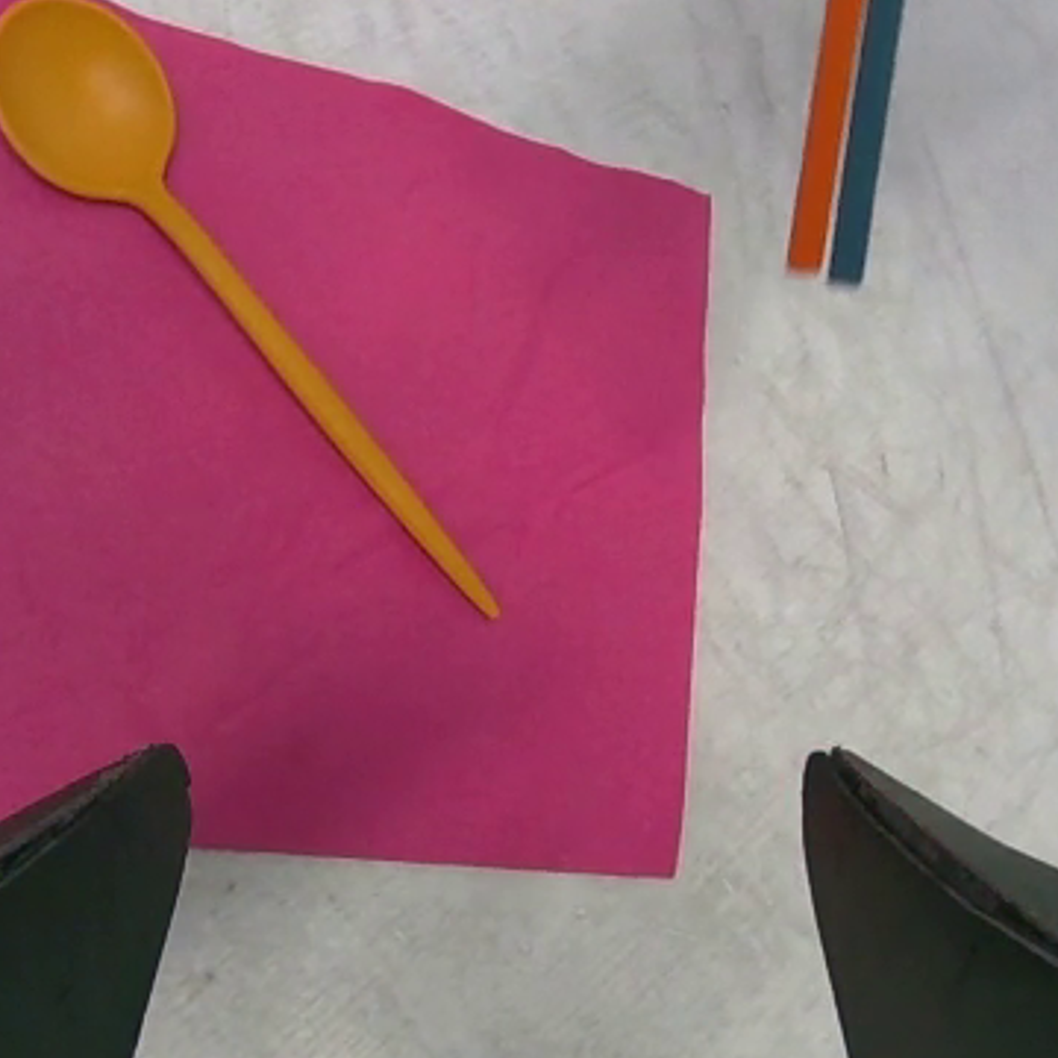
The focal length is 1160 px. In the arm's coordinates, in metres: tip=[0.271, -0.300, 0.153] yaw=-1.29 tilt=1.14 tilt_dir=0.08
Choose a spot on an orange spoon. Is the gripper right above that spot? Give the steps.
Orange spoon: at (83, 104)
Going straight down, the gripper lands at: (293, 820)
Error right in the picture ~ -0.061 m
Error up in the picture ~ 0.162 m
Picture right, in the arm's axes = (cos(yaw), sin(yaw)) = (cos(-1.29), sin(-1.29)) = (0.277, -0.961)
Picture up, in the arm's axes = (-sin(yaw), cos(yaw)) = (0.961, 0.277)
Move = error right * picture right + error up * picture up = -0.061 * (0.277, -0.961) + 0.162 * (0.961, 0.277) = (0.139, 0.103) m
Target = tip + move = (0.271, -0.300) + (0.139, 0.103) = (0.410, -0.197) m
Distance to move = sqrt(0.139**2 + 0.103**2) = 0.173 m
Lined up (within 0.02 m)? 0.173 >= 0.02, so no
